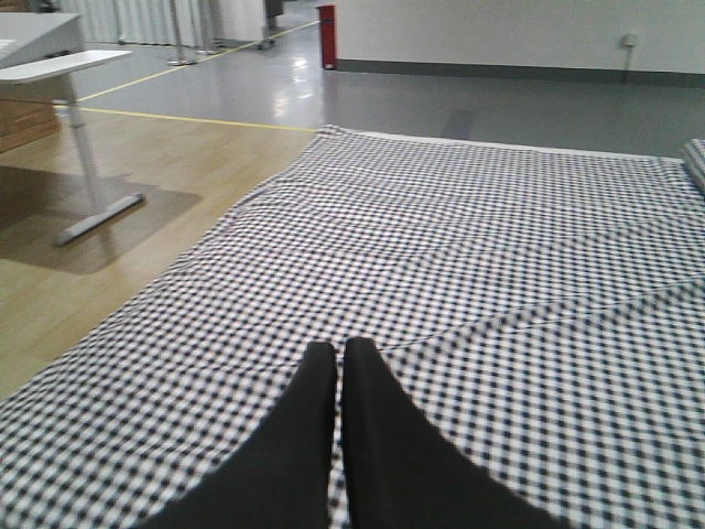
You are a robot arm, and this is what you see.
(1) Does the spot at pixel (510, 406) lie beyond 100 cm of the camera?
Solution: No.
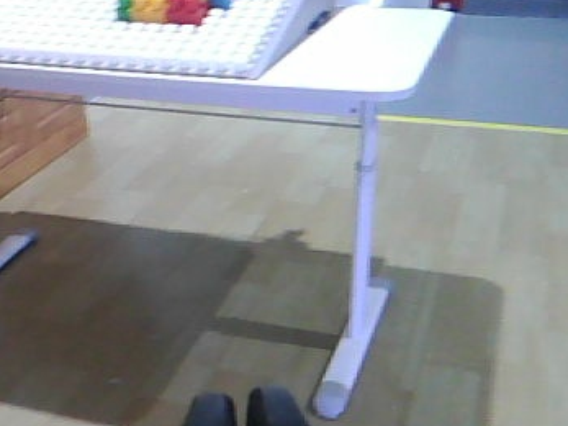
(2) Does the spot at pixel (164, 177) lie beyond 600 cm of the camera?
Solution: No.
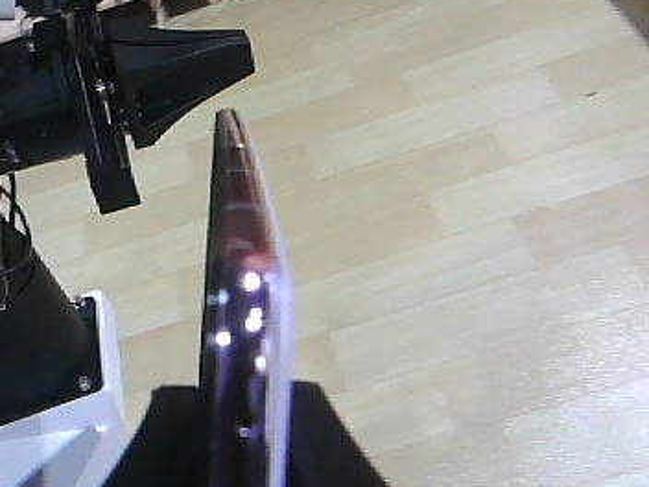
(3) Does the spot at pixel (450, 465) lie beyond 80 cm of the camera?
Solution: Yes.
